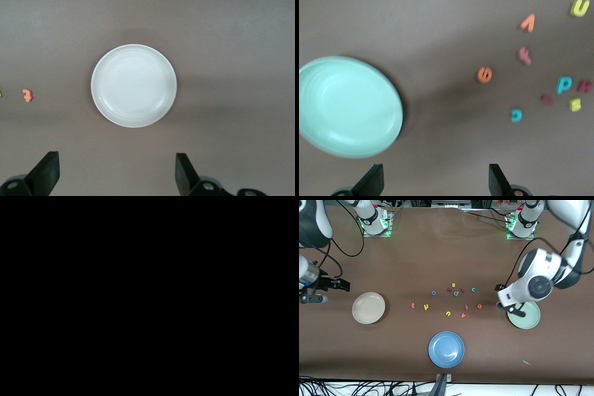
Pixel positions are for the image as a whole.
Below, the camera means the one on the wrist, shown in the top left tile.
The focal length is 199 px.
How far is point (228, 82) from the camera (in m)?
0.484
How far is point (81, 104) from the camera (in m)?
0.493
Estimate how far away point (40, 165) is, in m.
0.126
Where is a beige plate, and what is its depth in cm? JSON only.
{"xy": [134, 86], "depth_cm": 48.0}
